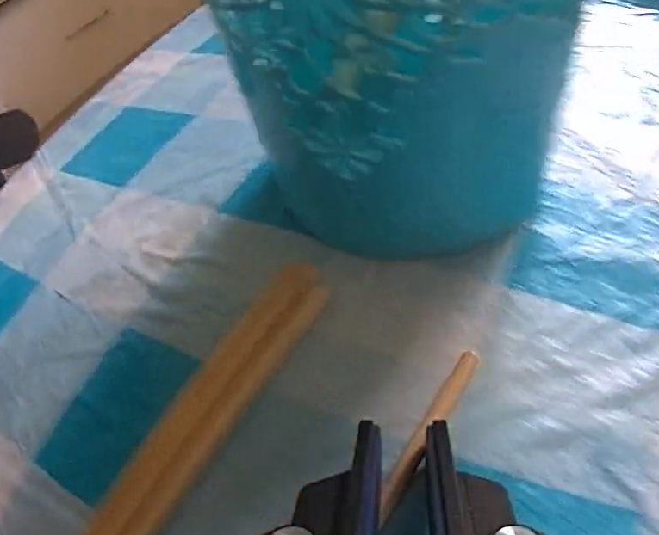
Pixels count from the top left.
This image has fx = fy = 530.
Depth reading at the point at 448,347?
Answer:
14.3 centimeters.
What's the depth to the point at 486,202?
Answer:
15.0 centimeters.
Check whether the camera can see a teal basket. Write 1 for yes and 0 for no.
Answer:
1
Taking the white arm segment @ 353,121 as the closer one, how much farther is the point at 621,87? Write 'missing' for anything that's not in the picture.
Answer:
missing
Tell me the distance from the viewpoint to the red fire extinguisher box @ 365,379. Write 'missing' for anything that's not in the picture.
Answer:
missing
